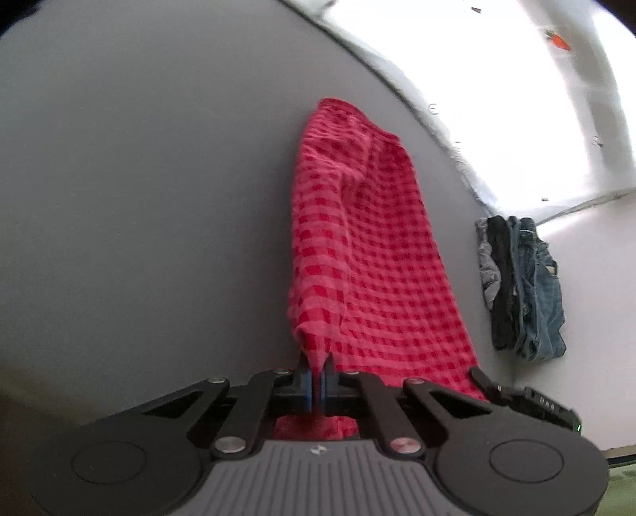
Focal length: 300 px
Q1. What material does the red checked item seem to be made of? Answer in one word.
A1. Fabric

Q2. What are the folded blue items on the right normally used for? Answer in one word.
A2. Wearing

Q3. Is the camera closer to the grey table at (x=139, y=199) than to the point at (x=204, y=424)? Write 1 for yes and 0 for no.
A3. 0

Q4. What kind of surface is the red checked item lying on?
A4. A plain grey surface

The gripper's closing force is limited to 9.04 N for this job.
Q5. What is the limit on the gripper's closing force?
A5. 9.04 N

Q6. Between the point at (x=302, y=380) and the grey table at (x=139, y=199), what's the distance (millimetres)? No need to be exact.
A6. 194 millimeters

